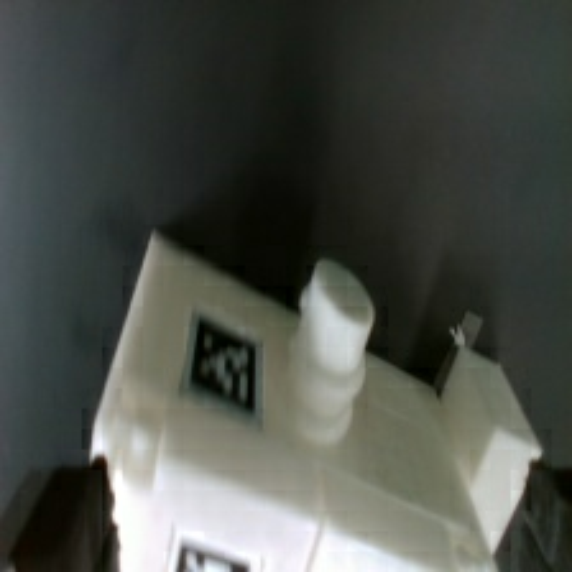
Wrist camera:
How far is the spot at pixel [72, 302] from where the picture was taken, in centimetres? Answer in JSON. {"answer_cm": 15.1}
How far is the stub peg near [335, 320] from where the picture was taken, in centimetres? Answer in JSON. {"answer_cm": 11.7}
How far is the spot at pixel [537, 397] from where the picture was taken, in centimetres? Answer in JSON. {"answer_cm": 17.7}
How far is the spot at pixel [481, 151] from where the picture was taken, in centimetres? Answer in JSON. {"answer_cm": 14.4}
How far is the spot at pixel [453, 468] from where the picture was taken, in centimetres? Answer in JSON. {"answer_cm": 14.7}
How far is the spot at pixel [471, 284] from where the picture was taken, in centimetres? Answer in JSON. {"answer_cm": 15.9}
